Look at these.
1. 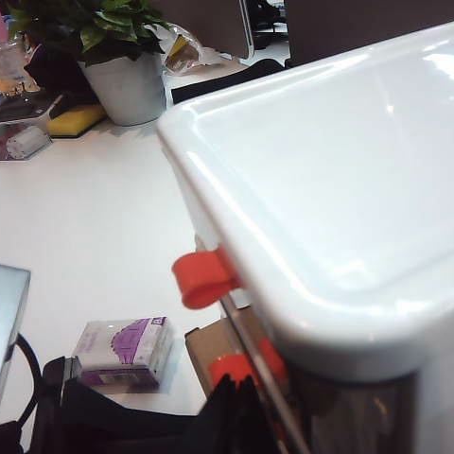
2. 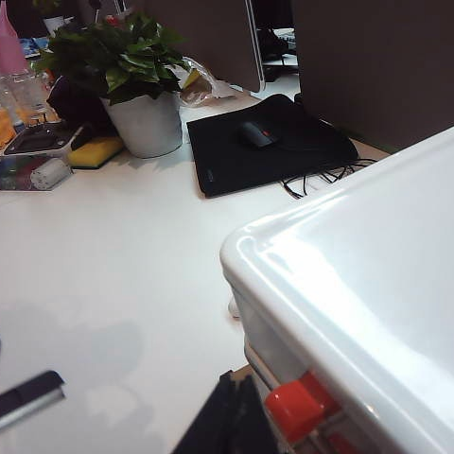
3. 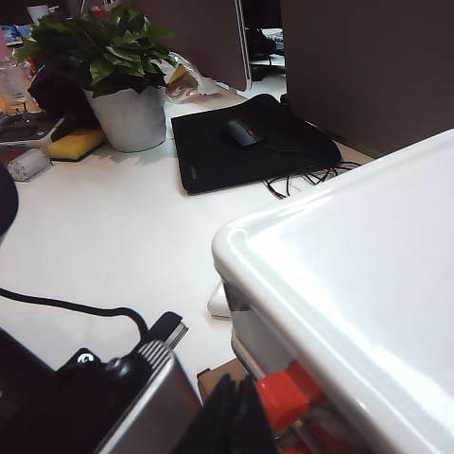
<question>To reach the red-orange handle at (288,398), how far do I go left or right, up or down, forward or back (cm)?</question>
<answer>right: 1.1 centimetres, down: 3.6 centimetres, forward: 2.6 centimetres</answer>
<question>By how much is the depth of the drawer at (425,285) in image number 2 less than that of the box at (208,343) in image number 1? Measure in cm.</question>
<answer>13.0 centimetres</answer>
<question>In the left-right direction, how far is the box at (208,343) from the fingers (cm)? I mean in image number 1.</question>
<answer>left: 3.8 centimetres</answer>
